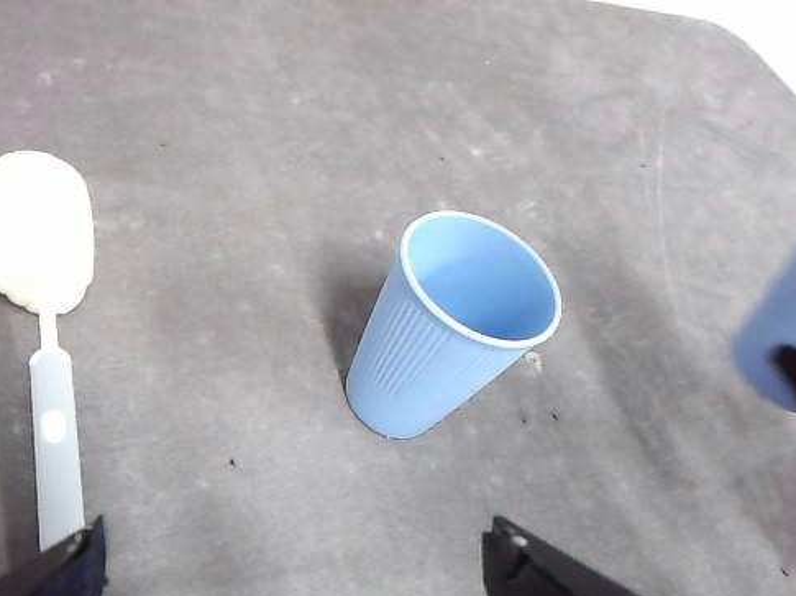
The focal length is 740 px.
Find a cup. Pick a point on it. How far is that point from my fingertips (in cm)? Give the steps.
Where the fingertips would meet: pixel (295, 545), depth ≈ 13.3 cm
Cup: pixel (468, 296), depth ≈ 40.1 cm
Forward = object depth - fingertip depth = 40.1 - 13.3 = 26.8 cm
Right of the fingertips ≈ 9.3 cm
Down from the fingertips ≈ -8.0 cm
Distance = √(forward² + right² + down²) = √(26.8² + 9.3² + (-8.0)²) = 29.5 cm
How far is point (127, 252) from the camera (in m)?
0.436
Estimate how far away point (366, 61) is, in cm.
64.2
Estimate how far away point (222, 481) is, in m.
0.371
